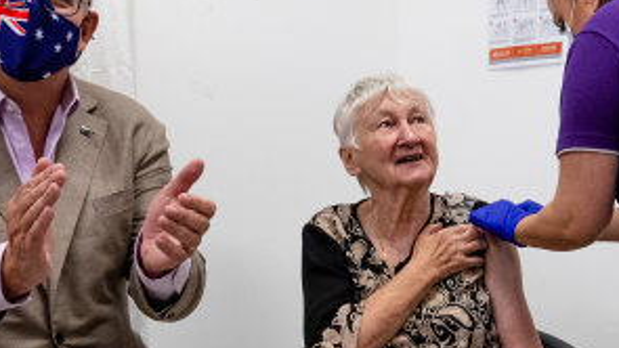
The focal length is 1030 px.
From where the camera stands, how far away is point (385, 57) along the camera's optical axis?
2.95 meters

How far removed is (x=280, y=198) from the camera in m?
2.55

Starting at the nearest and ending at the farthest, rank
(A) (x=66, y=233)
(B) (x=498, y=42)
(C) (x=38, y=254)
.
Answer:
(C) (x=38, y=254) < (A) (x=66, y=233) < (B) (x=498, y=42)

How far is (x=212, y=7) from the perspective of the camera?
238 centimetres

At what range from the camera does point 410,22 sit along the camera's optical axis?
297 cm

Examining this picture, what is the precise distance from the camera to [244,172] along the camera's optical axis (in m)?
2.44

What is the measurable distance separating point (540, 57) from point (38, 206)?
170cm

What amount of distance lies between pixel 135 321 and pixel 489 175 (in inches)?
45.3

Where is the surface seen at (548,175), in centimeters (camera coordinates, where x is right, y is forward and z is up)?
(62, 266, 0)

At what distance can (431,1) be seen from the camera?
2.92 m

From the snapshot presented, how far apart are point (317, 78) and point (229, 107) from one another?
378 millimetres

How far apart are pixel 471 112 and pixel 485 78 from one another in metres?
0.10

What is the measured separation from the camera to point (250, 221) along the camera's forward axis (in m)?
2.45

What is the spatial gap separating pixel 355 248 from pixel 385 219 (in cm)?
10

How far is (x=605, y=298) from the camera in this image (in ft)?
8.39

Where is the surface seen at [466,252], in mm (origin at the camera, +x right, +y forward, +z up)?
(292, 1899, -146)

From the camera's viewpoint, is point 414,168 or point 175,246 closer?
point 175,246

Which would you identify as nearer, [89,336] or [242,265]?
[89,336]

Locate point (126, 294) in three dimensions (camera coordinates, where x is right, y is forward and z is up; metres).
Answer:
(-0.32, 1.80, -0.21)

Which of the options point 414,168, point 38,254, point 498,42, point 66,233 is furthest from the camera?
point 498,42

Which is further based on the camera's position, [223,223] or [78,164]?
[223,223]

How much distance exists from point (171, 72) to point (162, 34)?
81 mm

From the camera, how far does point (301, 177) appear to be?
2625mm
